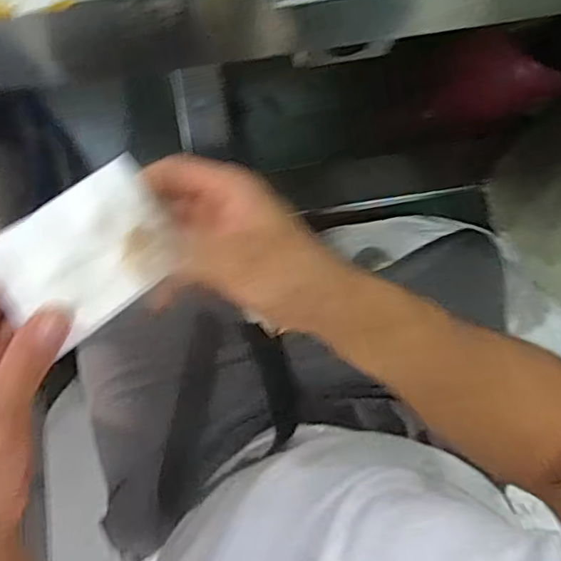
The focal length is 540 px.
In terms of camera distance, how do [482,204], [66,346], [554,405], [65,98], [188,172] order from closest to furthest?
1. [66,346]
2. [188,172]
3. [554,405]
4. [65,98]
5. [482,204]

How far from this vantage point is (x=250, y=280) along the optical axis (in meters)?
0.33

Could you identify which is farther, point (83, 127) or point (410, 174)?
point (410, 174)

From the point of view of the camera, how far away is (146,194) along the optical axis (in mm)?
311

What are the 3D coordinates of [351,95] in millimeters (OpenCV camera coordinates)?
(182, -491, 1419)

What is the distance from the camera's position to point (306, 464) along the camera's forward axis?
473mm

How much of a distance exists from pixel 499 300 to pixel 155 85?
895 millimetres

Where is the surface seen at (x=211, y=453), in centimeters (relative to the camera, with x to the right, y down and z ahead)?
(-7.4, 16.7, 56.6)

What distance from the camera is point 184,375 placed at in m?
0.62

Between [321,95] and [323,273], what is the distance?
3.966 ft

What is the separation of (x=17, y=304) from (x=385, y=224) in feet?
4.22

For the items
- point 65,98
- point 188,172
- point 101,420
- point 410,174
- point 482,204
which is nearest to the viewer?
point 188,172

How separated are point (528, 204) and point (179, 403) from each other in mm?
921

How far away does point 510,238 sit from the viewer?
131.0 centimetres

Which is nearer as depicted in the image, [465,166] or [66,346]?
[66,346]

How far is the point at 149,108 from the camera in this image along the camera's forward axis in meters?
1.26

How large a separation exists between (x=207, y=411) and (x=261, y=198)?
36.3 cm

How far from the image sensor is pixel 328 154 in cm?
152.8

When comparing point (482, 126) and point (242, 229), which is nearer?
point (242, 229)

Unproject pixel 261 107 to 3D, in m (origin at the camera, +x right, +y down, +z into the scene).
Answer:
(-0.053, -0.483, 1.459)

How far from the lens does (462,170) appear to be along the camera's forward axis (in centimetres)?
141.4

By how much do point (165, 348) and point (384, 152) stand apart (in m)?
1.04

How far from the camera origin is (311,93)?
1437 mm
